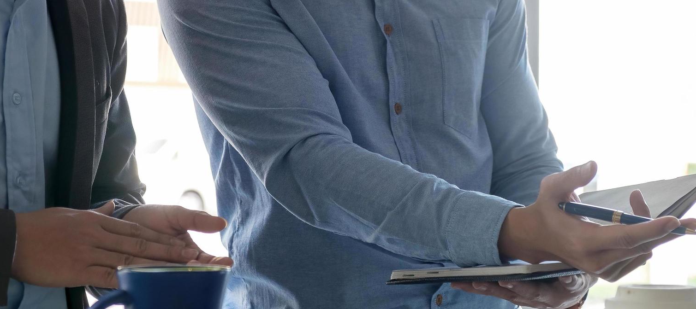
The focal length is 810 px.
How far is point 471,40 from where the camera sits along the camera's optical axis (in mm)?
1563

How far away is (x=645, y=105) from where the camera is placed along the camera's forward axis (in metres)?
2.62

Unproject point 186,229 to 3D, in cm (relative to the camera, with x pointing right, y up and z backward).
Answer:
(-22, -10, -112)

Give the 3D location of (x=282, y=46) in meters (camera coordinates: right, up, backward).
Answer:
(-0.11, 0.18, -1.34)

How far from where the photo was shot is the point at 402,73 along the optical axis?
1.46m

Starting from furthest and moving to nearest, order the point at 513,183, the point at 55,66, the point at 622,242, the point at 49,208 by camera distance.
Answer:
the point at 513,183
the point at 55,66
the point at 49,208
the point at 622,242

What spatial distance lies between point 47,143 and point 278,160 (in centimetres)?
35

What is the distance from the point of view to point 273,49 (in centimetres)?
134

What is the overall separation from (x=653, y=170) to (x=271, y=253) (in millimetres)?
1684

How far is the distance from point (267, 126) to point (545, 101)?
1450 millimetres

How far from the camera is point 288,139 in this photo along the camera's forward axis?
1249 mm

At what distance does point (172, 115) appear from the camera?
2.20 meters

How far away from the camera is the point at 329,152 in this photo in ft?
4.00

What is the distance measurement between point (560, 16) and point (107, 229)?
184 centimetres

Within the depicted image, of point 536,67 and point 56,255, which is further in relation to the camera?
point 536,67

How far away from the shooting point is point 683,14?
267 centimetres

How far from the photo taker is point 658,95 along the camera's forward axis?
104 inches

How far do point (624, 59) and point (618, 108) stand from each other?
0.52 ft

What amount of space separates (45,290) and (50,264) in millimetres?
167

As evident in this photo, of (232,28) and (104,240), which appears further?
(232,28)

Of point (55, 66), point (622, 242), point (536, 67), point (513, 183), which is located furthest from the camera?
point (536, 67)

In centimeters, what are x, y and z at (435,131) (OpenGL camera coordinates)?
(16, 4, -148)
